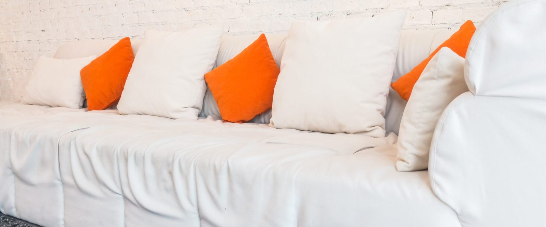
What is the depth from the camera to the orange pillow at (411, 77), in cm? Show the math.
Edge pixels: (398, 94), (476, 28)
Real size across the line of sight ≈ 35.4 cm
Size in pixels = √((476 − 398)² + (94 − 28)²) = 102 px
Focal length ≈ 470 px
Distance from the camera = focal length × real size ÷ size in pixels = 470 × 35.4 ÷ 102 = 163.1 cm
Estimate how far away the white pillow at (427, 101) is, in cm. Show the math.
Edge pixels: (458, 55), (397, 170)
Real size across the line of sight ≈ 29.1 cm
Size in pixels = √((458 − 397)² + (170 − 55)²) = 130 px
Distance from the camera = focal length × real size ÷ size in pixels = 470 × 29.1 ÷ 130 = 105.2 cm
